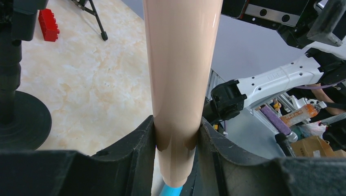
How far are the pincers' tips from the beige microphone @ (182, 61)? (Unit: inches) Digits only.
3
